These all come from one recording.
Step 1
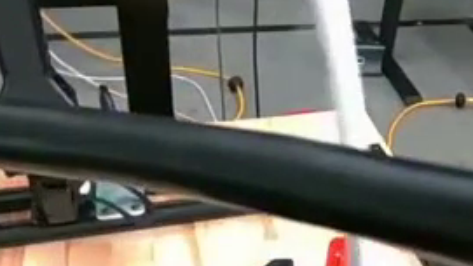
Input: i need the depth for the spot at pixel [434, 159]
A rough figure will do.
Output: 2.0 m
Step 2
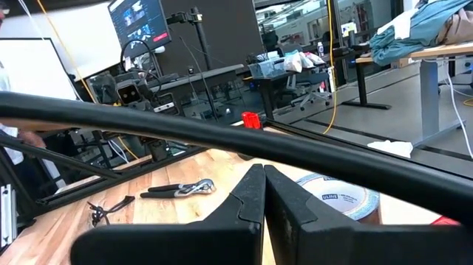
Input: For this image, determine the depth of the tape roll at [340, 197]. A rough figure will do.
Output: 0.3 m
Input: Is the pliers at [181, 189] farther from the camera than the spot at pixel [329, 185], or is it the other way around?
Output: The pliers at [181, 189]
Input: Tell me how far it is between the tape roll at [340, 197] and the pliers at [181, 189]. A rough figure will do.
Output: 0.4 m
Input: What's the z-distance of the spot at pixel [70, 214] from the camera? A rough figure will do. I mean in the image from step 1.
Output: 0.6 m
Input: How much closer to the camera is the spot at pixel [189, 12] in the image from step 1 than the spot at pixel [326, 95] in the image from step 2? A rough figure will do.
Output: 1.0 m
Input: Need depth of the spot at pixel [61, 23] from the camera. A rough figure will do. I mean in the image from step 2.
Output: 2.9 m
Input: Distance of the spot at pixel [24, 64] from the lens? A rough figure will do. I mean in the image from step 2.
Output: 2.4 m
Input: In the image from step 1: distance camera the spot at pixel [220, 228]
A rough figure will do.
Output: 0.6 m
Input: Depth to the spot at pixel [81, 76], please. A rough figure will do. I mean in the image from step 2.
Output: 3.0 m
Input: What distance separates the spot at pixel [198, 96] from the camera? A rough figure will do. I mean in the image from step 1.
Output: 2.3 m
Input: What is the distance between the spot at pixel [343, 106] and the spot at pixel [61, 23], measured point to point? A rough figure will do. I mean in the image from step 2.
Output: 3.8 m
